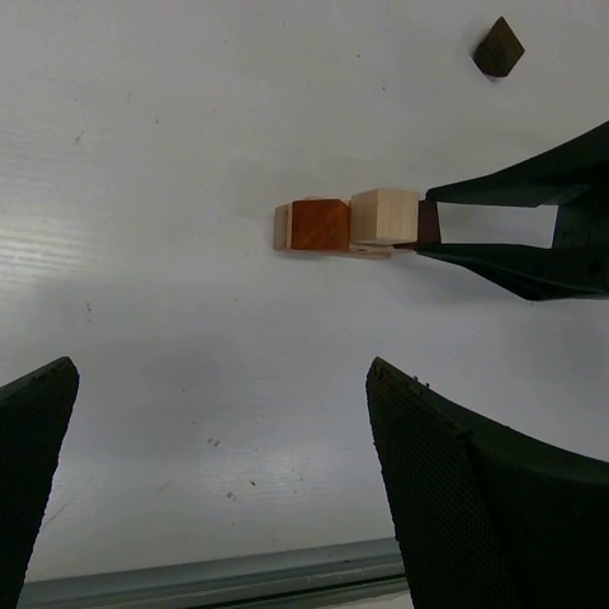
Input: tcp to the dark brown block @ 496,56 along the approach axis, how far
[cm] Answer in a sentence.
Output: Counting only the direction the gripper points, the dark brown block @ 496,56 is ahead of the jaw tips by 32.3 centimetres.
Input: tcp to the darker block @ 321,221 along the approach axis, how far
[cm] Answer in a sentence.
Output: Counting only the direction the gripper points, the darker block @ 321,221 is ahead of the jaw tips by 14.5 centimetres.
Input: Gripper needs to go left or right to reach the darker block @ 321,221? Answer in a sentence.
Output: The darker block @ 321,221 lies to the gripper's right.
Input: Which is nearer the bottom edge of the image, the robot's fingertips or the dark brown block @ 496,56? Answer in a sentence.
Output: The robot's fingertips are nearer the bottom of the image than the dark brown block @ 496,56.
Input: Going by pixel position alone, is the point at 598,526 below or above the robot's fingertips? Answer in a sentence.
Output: The point at 598,526 appears below the robot's fingertips in the frame.
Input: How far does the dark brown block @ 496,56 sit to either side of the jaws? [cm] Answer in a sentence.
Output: With respect to the gripper tips, the lateral displacement of the dark brown block @ 496,56 is 20.8 centimetres to the right.
